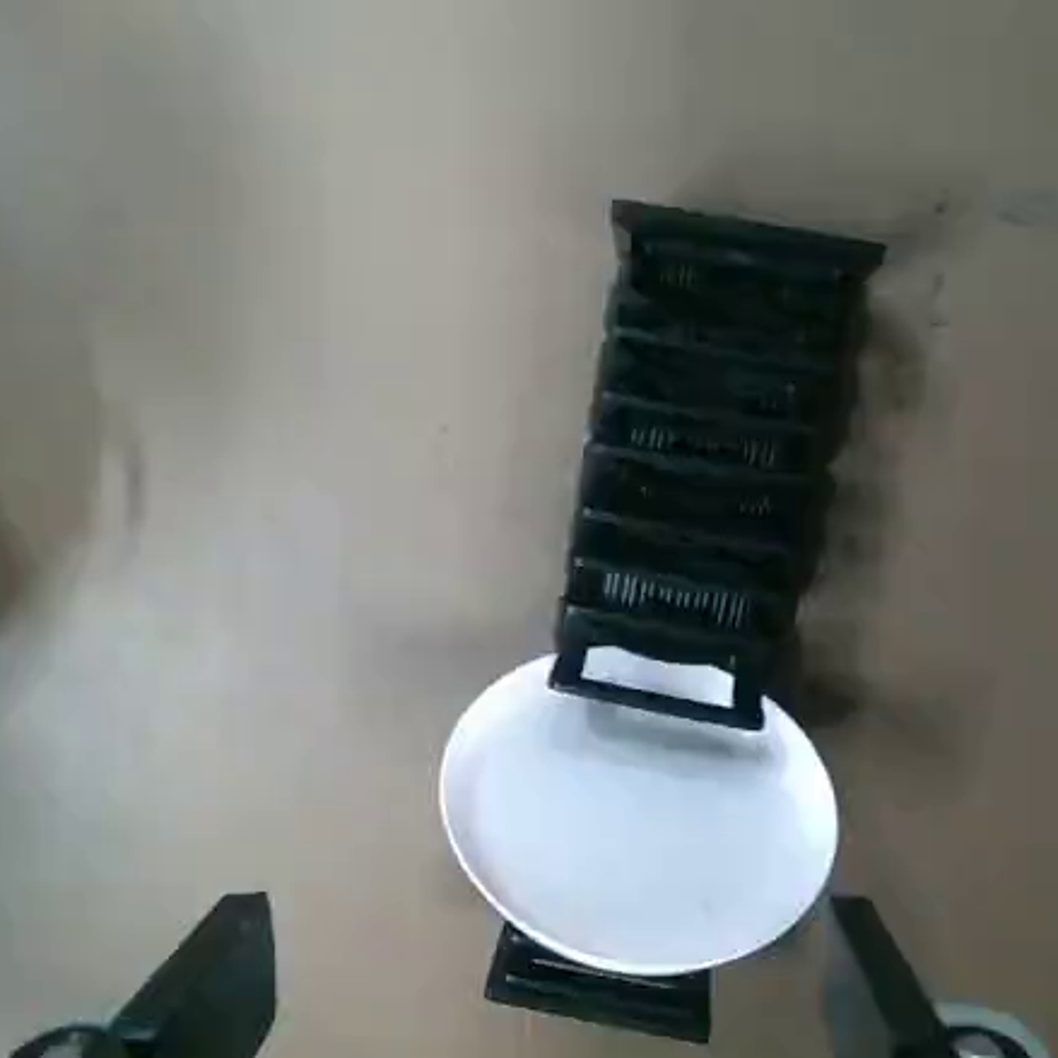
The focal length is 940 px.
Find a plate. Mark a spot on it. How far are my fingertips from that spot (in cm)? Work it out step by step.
Where the fingertips would meet: at (554, 904), depth ≈ 15.6 cm
Plate: at (654, 844), depth ≈ 44.0 cm
Ahead = object depth - fingertip depth = 44.0 - 15.6 = 28.4 cm
Right of the fingertips ≈ 3.1 cm
Down from the fingertips ≈ 7.1 cm
Distance = √(ahead² + right² + down²) = √(28.4² + 3.1² + 7.1²) = 29.4 cm
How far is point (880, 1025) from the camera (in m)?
0.110
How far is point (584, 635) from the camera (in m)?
0.473
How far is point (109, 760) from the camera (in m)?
0.565
